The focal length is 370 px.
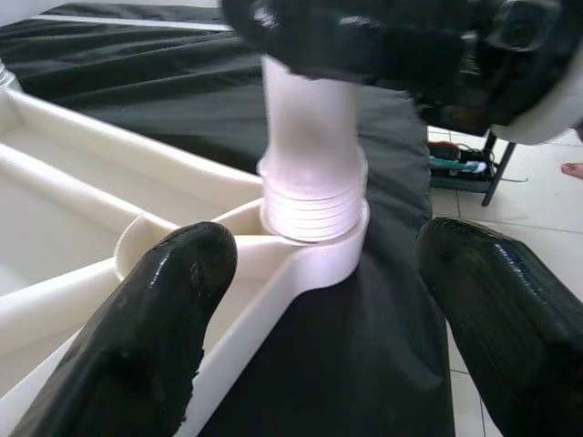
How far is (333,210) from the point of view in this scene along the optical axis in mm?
199

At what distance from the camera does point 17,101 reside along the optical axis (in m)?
0.331

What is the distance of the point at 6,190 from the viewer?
26.3cm

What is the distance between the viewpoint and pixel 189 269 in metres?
0.076

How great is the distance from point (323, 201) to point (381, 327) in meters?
0.078

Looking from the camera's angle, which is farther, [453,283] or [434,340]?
[434,340]

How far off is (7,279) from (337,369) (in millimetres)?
185

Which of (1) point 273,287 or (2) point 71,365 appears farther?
(1) point 273,287

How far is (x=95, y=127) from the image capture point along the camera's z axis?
30.3cm

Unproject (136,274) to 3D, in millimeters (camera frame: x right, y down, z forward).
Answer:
(-30, 10, 70)

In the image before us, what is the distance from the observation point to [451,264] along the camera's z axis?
8.2 centimetres

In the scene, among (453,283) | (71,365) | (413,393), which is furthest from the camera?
(413,393)

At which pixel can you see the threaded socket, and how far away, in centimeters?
[313, 218], 19.8 centimeters

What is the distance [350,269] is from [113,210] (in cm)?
15.5

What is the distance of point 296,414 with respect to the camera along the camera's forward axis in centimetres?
17.5

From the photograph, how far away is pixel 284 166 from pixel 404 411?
131 mm

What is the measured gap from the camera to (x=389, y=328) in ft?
0.680

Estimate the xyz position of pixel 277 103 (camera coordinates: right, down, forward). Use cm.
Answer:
(-0.8, -5.5, 17.5)
